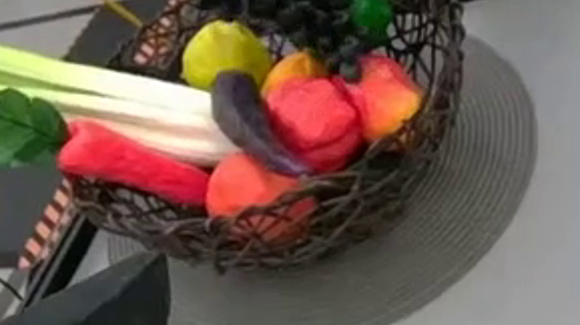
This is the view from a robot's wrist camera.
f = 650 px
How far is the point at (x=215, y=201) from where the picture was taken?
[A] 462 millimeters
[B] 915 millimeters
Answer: A
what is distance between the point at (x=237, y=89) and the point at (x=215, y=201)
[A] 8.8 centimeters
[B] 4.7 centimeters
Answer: A
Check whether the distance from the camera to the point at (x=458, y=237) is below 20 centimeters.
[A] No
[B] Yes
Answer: A
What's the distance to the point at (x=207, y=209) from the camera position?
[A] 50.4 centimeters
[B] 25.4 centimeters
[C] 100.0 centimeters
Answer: A
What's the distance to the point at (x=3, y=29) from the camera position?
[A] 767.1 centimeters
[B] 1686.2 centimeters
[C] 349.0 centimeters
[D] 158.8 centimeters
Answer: C
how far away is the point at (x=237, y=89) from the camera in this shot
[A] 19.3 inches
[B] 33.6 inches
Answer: A
